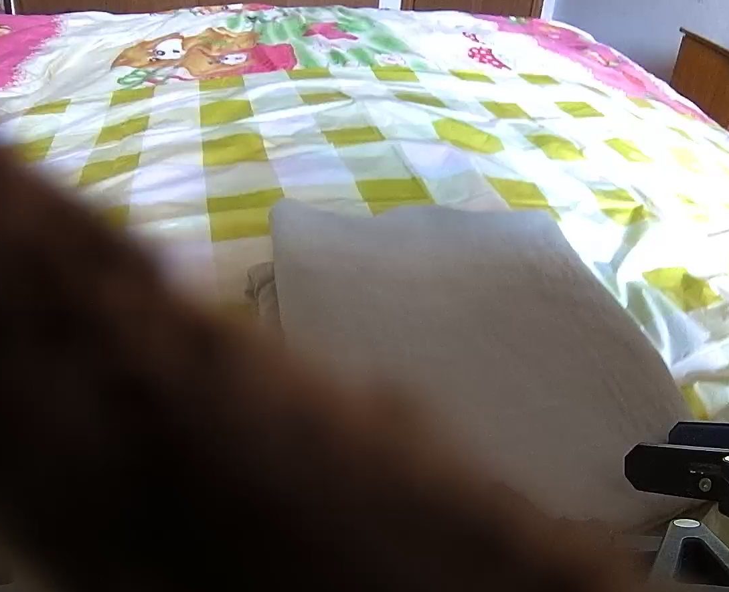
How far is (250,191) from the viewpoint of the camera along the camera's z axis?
355 millimetres

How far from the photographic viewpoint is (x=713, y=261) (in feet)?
1.223

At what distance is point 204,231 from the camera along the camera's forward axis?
310mm

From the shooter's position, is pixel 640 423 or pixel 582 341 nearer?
pixel 640 423

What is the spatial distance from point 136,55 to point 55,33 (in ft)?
1.396

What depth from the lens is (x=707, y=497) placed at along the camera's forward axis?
0.131 m

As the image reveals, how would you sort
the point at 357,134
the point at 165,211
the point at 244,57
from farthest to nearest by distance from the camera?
the point at 244,57, the point at 357,134, the point at 165,211

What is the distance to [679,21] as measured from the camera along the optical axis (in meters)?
1.798

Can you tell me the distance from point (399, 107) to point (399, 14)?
74.5 centimetres

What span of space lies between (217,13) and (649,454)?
1.192 m

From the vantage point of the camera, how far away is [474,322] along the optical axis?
21.7 centimetres

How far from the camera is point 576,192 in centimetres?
42.3

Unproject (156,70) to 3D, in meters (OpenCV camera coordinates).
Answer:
(-0.293, -0.339, 0.634)

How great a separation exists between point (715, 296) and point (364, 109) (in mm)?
376

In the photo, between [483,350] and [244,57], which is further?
[244,57]

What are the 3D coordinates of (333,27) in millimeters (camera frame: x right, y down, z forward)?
(-55, -524, 868)

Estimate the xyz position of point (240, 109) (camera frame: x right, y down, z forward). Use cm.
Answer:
(-12.9, -20.3, 50.0)

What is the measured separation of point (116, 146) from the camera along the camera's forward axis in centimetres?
43.1

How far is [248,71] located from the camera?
2.031ft

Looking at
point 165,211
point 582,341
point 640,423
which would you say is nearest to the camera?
point 640,423

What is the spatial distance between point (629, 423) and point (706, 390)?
11.9 centimetres

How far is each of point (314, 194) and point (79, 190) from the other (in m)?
0.196

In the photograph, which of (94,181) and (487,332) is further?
(94,181)
